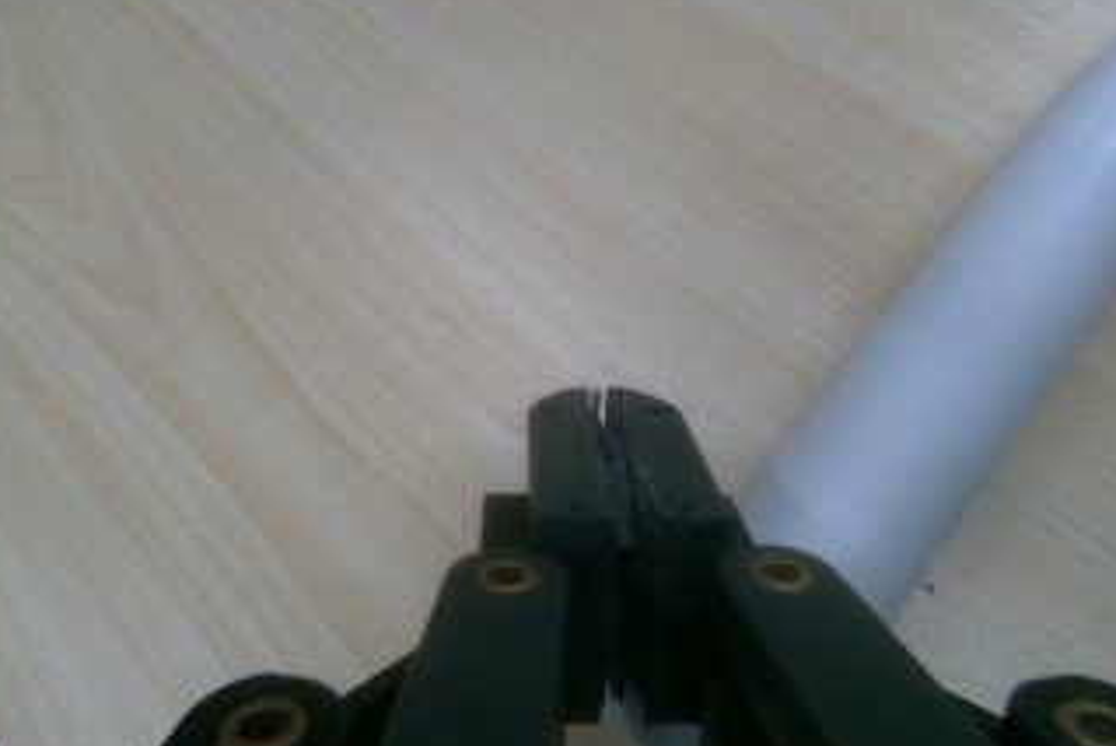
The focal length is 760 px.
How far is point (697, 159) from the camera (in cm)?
14.8
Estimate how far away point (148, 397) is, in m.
0.143
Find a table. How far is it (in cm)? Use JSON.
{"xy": [225, 243], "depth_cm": 15.4}
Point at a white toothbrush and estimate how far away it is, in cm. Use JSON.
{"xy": [1012, 309], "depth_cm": 12.2}
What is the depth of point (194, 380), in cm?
14.3
